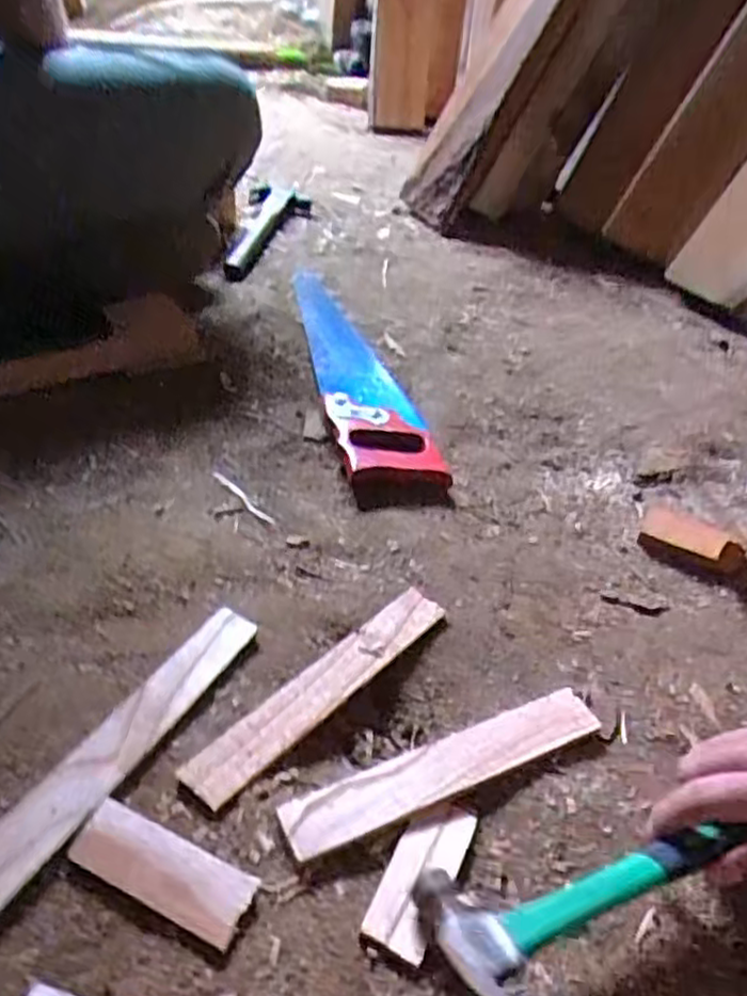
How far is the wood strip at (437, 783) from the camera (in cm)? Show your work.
Endpoints: (285, 837), (589, 708)
Physical span ≈ 20.6 cm
Apparent span = √((589 - 285)² + (837 - 708)²) = 330 px
Focal length ≈ 770 px
Distance = focal length · physical span / apparent span = 770 · 20.6 / 330 = 48.1 cm
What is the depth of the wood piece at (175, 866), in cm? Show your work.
Endpoints: (85, 823), (241, 917)
Physical span ≈ 9.9 cm
Apparent span = √((241 - 85)² + (917 - 823)²) = 182 px
Distance = focal length · physical span / apparent span = 770 · 9.9 / 182 = 41.9 cm
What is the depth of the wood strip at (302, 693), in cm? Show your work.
Endpoints: (192, 795), (434, 601)
Physical span ≈ 20.7 cm
Apparent span = √((434 - 192)² + (795 - 601)²) = 310 px
Distance = focal length · physical span / apparent span = 770 · 20.7 / 310 = 51.4 cm
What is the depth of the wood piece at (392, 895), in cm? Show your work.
Endpoints: (448, 805), (388, 951)
Physical span ≈ 8.9 cm
Apparent span = √((448 - 388)² + (951 - 805)²) = 158 px
Distance = focal length · physical span / apparent span = 770 · 8.9 / 158 = 43.4 cm
